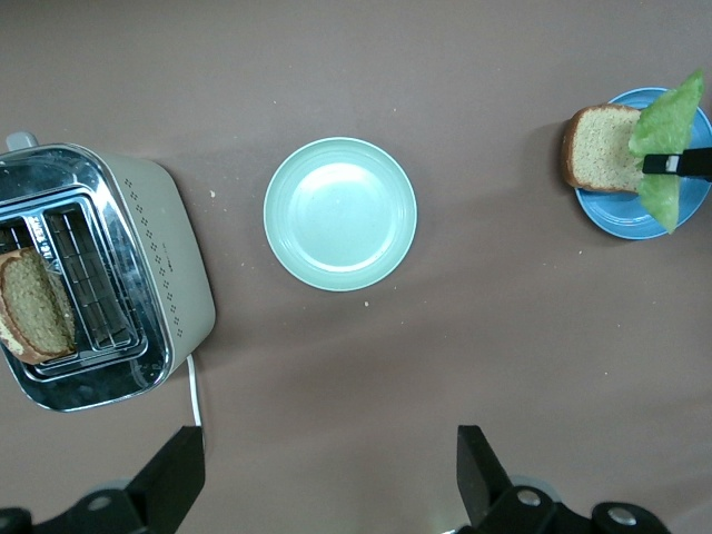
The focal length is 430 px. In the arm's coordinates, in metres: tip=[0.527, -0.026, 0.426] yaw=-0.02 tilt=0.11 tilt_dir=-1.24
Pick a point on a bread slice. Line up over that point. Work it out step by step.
Bread slice: pixel (36, 308)
Spot straight below the gripper: (340, 258)
Error right in the picture ≈ -0.278 m
Error up in the picture ≈ -0.009 m
Picture right, in the arm's axes = (cos(yaw), sin(yaw)) = (cos(-0.02), sin(-0.02)) = (1.000, -0.020)
Picture up, in the arm's axes = (-sin(yaw), cos(yaw)) = (0.020, 1.000)
Move = error right * picture right + error up * picture up = -0.278 * (1.000, -0.020) + (-0.009) * (0.020, 1.000) = (-0.278, -0.003) m
Target = tip + move = (0.527, -0.026) + (-0.278, -0.003) = (0.249, -0.029) m
Distance to move = sqrt((-0.278)^2 + (-0.003)^2) = 0.278 m
Already lined up (within 0.02 m)? 0.278 >= 0.02, so no
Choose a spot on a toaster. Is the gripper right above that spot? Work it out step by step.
Toaster: pixel (105, 217)
Spot straight below the gripper: (340, 258)
Error right in the picture ≈ -0.211 m
Error up in the picture ≈ 0.072 m
Picture right, in the arm's axes = (cos(yaw), sin(yaw)) = (cos(-0.02), sin(-0.02)) = (1.000, -0.020)
Picture up, in the arm's axes = (-sin(yaw), cos(yaw)) = (0.020, 1.000)
Move = error right * picture right + error up * picture up = -0.211 * (1.000, -0.020) + 0.072 * (0.020, 1.000) = (-0.210, 0.076) m
Target = tip + move = (0.527, -0.026) + (-0.210, 0.076) = (0.317, 0.050) m
Distance to move = sqrt((-0.210)^2 + 0.076^2) = 0.223 m
Lined up (within 0.02 m)? 0.223 >= 0.02, so no
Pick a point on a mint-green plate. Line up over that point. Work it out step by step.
Mint-green plate: pixel (339, 200)
Spot straight below the gripper: (340, 258)
Error right in the picture ≈ 0.001 m
Error up in the picture ≈ 0.077 m
Picture right, in the arm's axes = (cos(yaw), sin(yaw)) = (cos(-0.02), sin(-0.02)) = (1.000, -0.020)
Picture up, in the arm's axes = (-sin(yaw), cos(yaw)) = (0.020, 1.000)
Move = error right * picture right + error up * picture up = 0.001 * (1.000, -0.020) + 0.077 * (0.020, 1.000) = (0.003, 0.077) m
Target = tip + move = (0.527, -0.026) + (0.003, 0.077) = (0.530, 0.051) m
Distance to move = sqrt(0.003^2 + 0.077^2) = 0.077 m
Already lined up (within 0.02 m)? 0.077 >= 0.02, so no
